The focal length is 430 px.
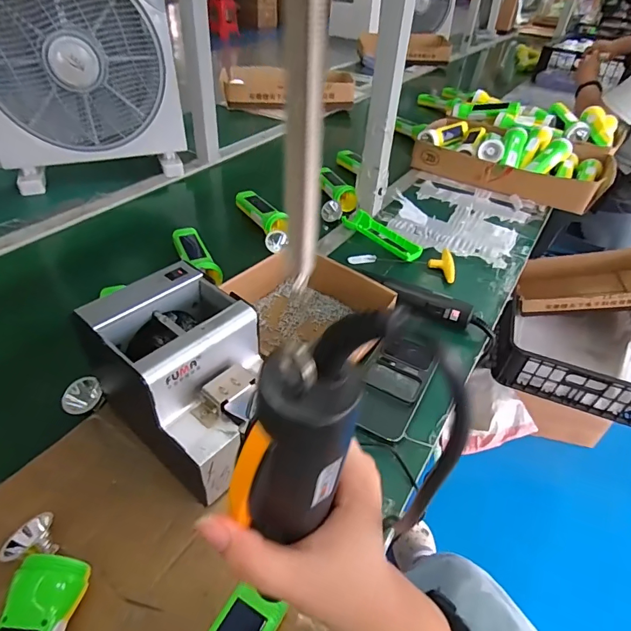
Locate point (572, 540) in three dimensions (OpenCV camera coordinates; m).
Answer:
(0.826, 0.722, 1.372)

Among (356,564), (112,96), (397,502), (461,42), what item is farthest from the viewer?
(461,42)

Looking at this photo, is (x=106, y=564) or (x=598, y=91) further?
(x=598, y=91)

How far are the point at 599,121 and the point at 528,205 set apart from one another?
324mm

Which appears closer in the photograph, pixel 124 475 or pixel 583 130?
pixel 124 475

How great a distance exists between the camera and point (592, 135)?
100.2 cm

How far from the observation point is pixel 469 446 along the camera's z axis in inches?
47.64

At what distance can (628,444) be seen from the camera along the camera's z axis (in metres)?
1.369

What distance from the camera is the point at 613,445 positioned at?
1.375 m

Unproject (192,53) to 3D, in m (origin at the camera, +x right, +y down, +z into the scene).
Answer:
(-0.256, -0.544, 0.887)

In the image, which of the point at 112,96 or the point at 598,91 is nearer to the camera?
the point at 112,96

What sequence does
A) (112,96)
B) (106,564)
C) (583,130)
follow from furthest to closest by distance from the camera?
(583,130), (112,96), (106,564)

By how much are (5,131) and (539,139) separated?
1.140 metres

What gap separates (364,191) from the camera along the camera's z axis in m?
0.835

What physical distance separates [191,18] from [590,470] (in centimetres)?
166.6

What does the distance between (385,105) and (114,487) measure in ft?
2.277

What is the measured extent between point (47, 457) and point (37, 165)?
707mm

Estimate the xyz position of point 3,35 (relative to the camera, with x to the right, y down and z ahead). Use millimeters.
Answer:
(-543, -487, 742)

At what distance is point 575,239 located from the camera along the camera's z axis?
2.257 metres

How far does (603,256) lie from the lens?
4.408 feet

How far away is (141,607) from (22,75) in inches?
34.89

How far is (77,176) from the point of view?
0.908 meters

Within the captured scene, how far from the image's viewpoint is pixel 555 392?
3.583 feet
